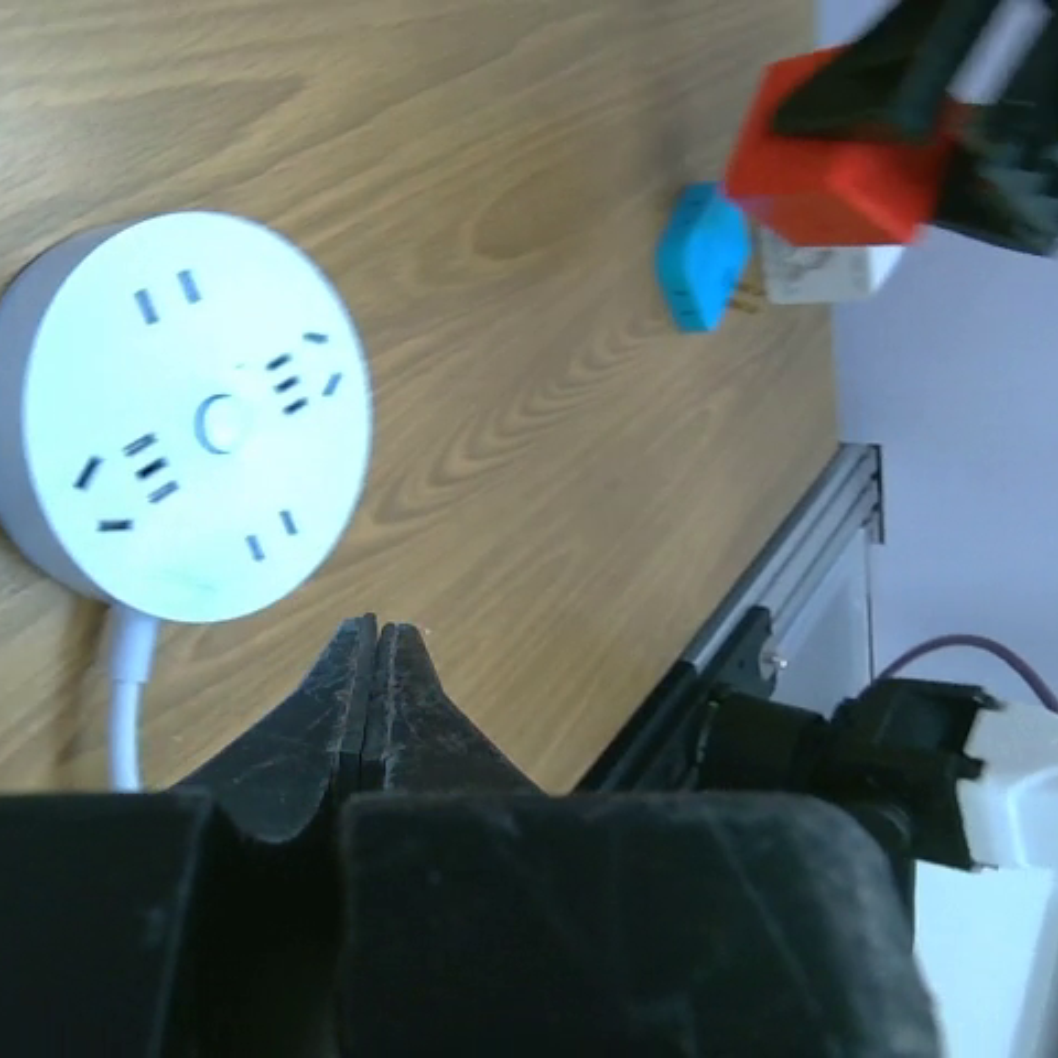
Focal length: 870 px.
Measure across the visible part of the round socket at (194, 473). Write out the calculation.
Physical size ≈ 10.2 cm
Endpoints: (20, 549), (372, 396)
Apparent size = √((372 − 20)² + (549 − 396)²) = 384 px
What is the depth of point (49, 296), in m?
0.181
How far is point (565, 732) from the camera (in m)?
0.405
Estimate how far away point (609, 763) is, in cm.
43.8
